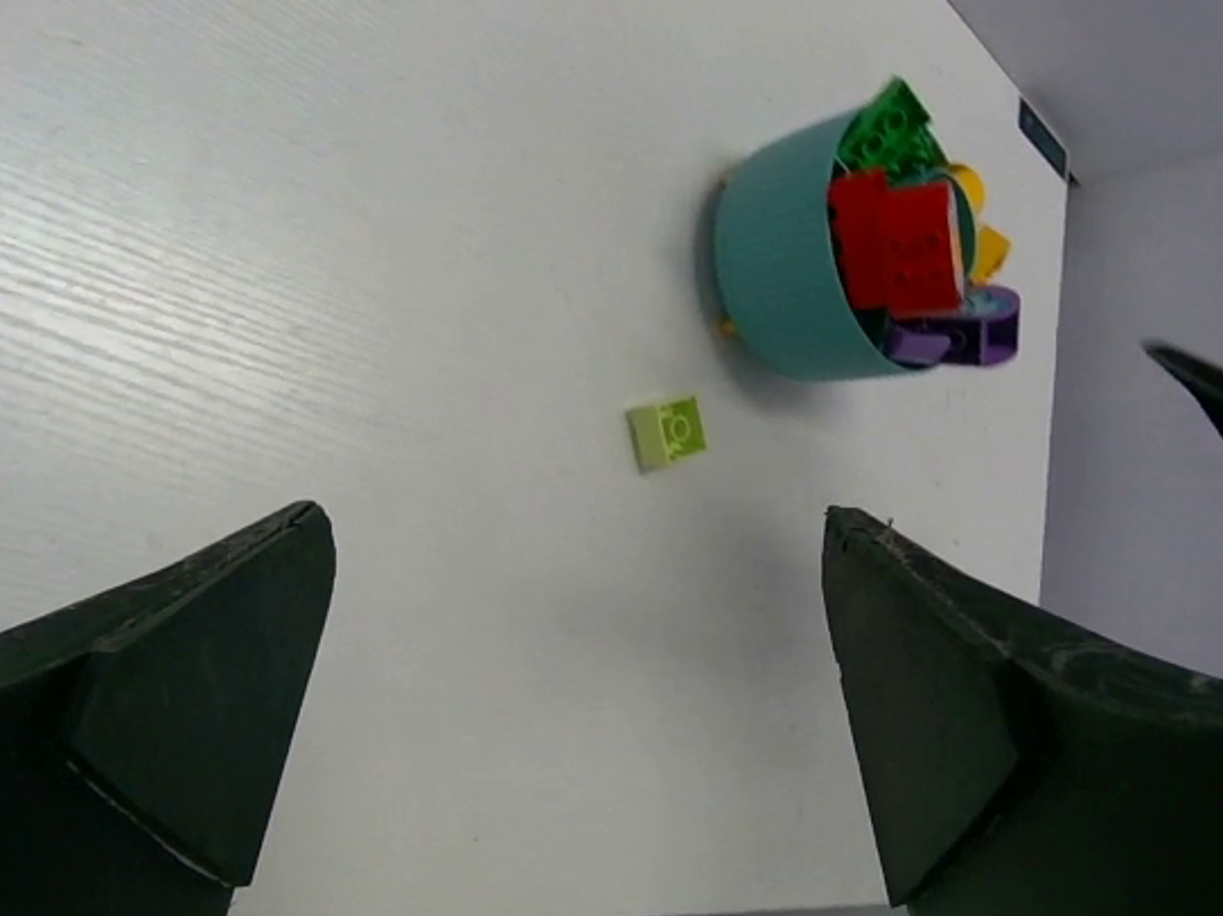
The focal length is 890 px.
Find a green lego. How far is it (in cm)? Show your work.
Position in the image: (664, 427)
Edge pixels: (662, 404), (674, 464)
Apparent span = √((674 − 662)² + (464 − 404)²) = 61 px
Real span ≈ 3.2 cm
Depth = focal length × real span ÷ apparent span = 890 × 3.2 ÷ 61 = 46.7 cm
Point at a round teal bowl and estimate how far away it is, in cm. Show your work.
Position in the image: (781, 283)
Edge pixels: (772, 143), (831, 380)
Apparent span = √((831 − 772)² + (380 − 143)²) = 244 px
Real span ≈ 13.3 cm
Depth = focal length × real span ÷ apparent span = 890 × 13.3 ÷ 244 = 48.5 cm
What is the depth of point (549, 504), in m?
0.431
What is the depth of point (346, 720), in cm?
35.8
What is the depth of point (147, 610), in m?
0.096
